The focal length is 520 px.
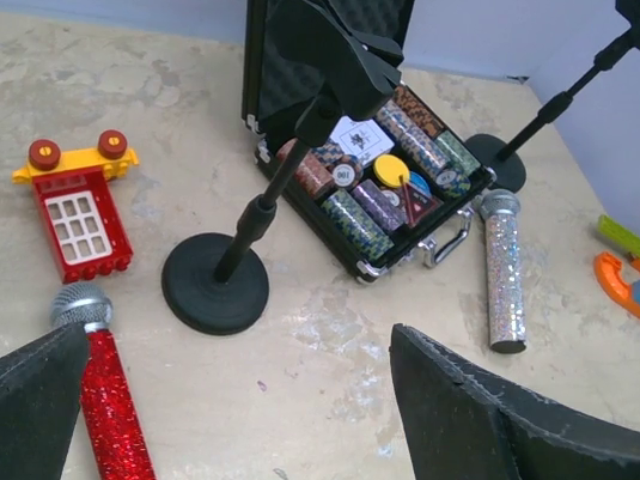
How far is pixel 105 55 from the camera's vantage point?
61.0cm

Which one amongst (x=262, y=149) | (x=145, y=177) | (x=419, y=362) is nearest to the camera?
(x=419, y=362)

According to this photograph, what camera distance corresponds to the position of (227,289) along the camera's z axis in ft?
1.64

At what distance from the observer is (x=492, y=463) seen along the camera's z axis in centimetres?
8.6

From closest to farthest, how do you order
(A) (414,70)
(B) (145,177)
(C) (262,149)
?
(B) (145,177), (C) (262,149), (A) (414,70)

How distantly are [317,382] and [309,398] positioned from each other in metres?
0.02

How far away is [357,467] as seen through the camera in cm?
48.2

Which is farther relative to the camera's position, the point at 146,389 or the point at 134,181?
the point at 134,181

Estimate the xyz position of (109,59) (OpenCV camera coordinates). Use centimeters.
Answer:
(-25.9, -22.2, 61.0)

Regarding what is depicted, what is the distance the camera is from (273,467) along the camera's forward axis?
0.45 m

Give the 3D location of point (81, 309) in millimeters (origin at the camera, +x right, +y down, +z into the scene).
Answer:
(-192, 56, 396)

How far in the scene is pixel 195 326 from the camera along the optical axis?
477 mm

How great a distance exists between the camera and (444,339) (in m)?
0.61

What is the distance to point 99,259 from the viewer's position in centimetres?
45.6

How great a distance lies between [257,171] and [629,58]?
0.68m

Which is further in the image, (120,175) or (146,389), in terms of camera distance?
(120,175)

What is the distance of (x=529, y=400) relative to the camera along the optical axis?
9.3cm

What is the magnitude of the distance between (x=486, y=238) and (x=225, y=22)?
1.537 ft

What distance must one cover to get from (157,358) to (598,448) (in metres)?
0.43

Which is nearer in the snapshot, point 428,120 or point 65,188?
point 65,188

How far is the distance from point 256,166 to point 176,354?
25.7 cm

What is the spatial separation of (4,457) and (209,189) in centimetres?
49.6

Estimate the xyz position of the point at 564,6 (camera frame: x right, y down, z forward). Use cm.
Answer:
(40.9, -39.4, 91.6)
